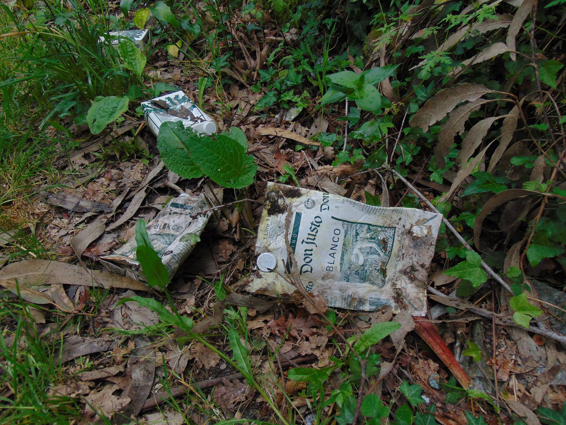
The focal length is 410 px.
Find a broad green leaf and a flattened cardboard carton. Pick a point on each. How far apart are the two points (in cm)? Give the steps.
Broad green leaf: pixel (223, 160), depth ≈ 48.5 cm
Flattened cardboard carton: pixel (344, 250), depth ≈ 51.1 cm
Offset across the image ≈ 18.4 cm
Depth offset = 51.1 - 48.5 = 2.6 cm
Straight-line distance = √(offset across the image² + depth offset²) = √(18.4² + 2.6²) = 18.6 cm
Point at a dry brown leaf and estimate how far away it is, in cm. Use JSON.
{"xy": [446, 103], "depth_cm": 51.1}
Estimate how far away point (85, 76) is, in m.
0.68
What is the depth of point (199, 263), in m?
0.54
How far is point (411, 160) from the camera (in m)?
0.55
